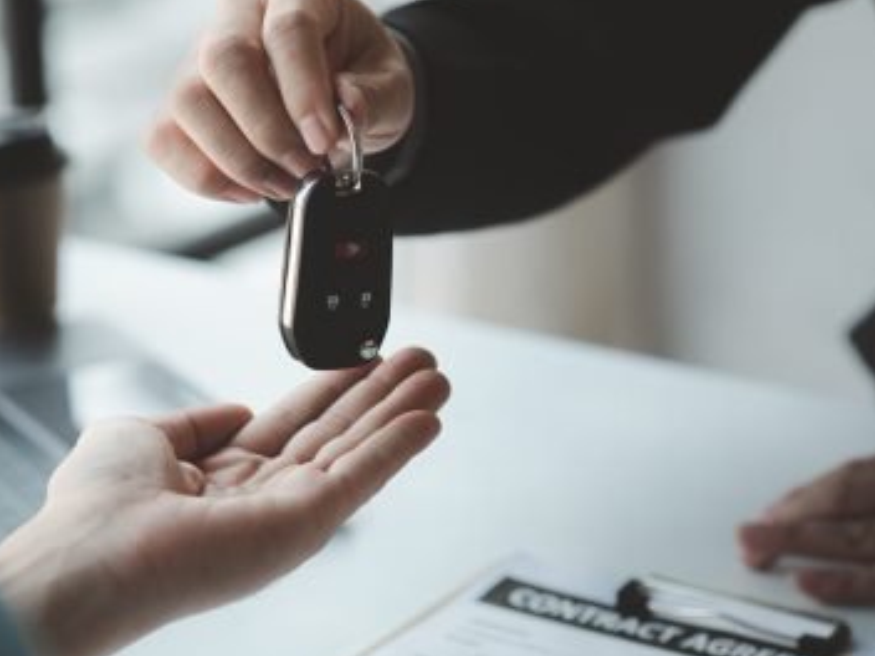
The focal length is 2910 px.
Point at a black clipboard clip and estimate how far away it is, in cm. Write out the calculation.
Location: (734, 615)
Endpoints: (617, 590), (851, 639)
Span in the image = sqrt((851 - 617)**2 + (639 - 590)**2) = 239 px
Actual span ~ 10.4 cm
Distance from the camera = focal length * actual span / span in the image = 2910 * 10.4 / 239 = 126.6 cm
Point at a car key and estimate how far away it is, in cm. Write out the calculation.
Location: (339, 264)
Endpoints: (329, 366), (346, 110)
Span in the image = sqrt((346 - 329)**2 + (366 - 110)**2) = 257 px
Actual span ~ 10.4 cm
Distance from the camera = focal length * actual span / span in the image = 2910 * 10.4 / 257 = 117.8 cm
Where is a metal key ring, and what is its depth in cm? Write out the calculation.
Location: (356, 155)
Endpoints: (346, 108), (351, 190)
Span in the image = sqrt((351 - 346)**2 + (190 - 108)**2) = 82 px
Actual span ~ 3.3 cm
Distance from the camera = focal length * actual span / span in the image = 2910 * 3.3 / 82 = 117.1 cm
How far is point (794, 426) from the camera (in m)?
1.469
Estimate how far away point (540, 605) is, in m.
1.281
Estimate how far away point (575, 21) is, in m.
1.541
